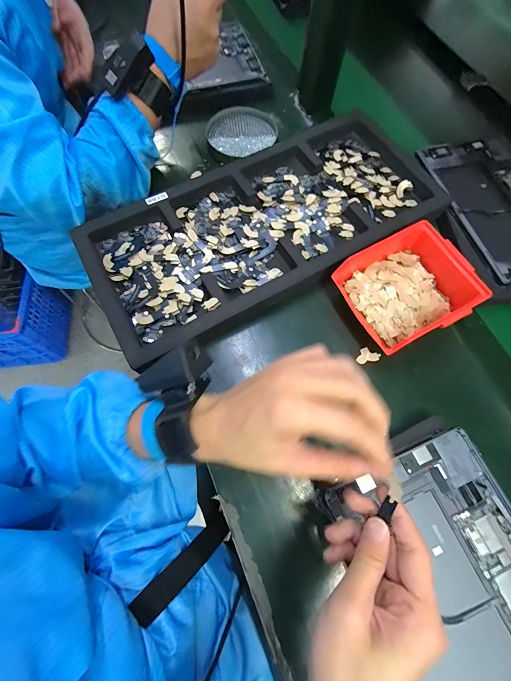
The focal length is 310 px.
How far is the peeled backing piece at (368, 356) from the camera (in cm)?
39.1
